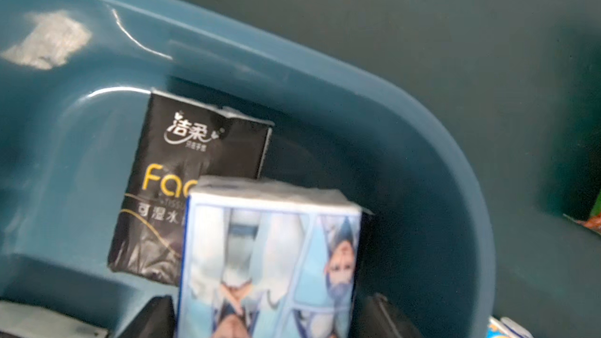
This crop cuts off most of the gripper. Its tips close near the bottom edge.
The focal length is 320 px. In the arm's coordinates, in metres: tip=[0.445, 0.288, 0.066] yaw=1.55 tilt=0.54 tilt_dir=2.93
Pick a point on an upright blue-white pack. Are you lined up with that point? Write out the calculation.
Upright blue-white pack: pixel (264, 254)
Going straight down, the gripper lands at: (258, 321)
Offset right in the picture ≈ 0.000 m
Offset up in the picture ≈ 0.023 m
Picture right, in the arm's axes = (cos(yaw), sin(yaw)) = (cos(1.55), sin(1.55)) = (0.021, 1.000)
Picture up, in the arm's axes = (-sin(yaw), cos(yaw)) = (-1.000, 0.021)
Move = offset right × picture right + offset up × picture up = 0.000 × (0.021, 1.000) + 0.023 × (-1.000, 0.021) = (-0.023, 0.000) m
Goal = tip + move = (0.445, 0.288) + (-0.023, 0.000) = (0.422, 0.288) m
Length of the move = √((-0.023)² + 0.000²) = 0.023 m
Lined up (within 0.02 m)? 0.023 ≥ 0.02, so no
